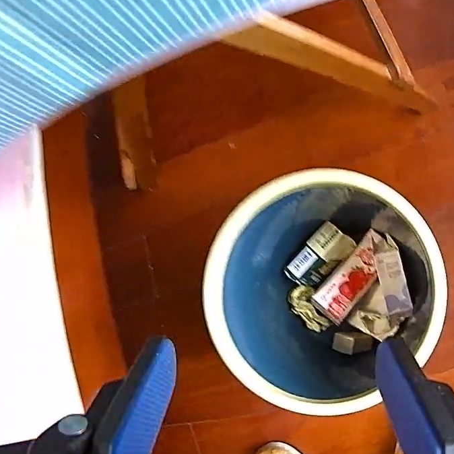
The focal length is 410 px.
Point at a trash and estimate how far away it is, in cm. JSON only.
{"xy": [328, 247], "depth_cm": 56.5}
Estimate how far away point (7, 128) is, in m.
0.16
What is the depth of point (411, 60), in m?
0.62
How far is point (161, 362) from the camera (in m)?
0.11
